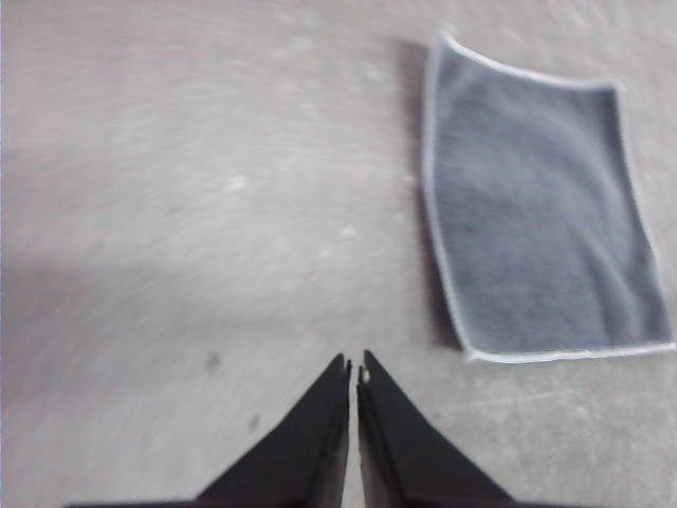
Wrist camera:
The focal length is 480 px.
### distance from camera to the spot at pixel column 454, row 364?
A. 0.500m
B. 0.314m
B.

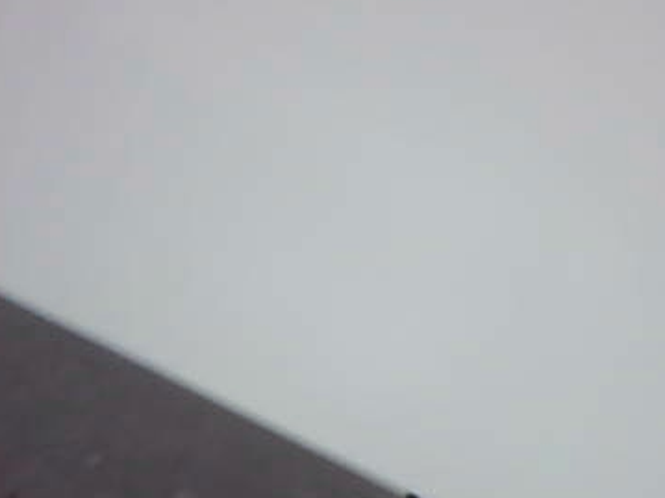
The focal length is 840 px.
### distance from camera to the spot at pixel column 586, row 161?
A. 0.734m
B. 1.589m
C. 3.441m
A.

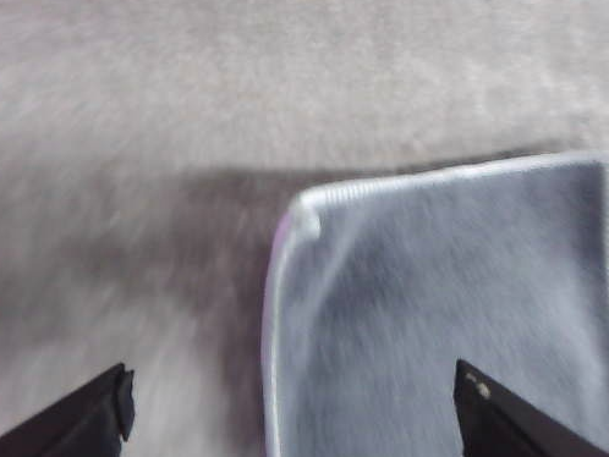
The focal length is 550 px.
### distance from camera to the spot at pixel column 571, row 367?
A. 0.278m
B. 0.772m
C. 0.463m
A.

